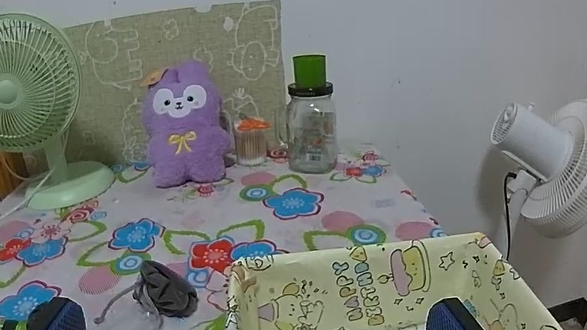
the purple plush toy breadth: 12 cm
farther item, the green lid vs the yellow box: The green lid
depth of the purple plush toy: 66 cm
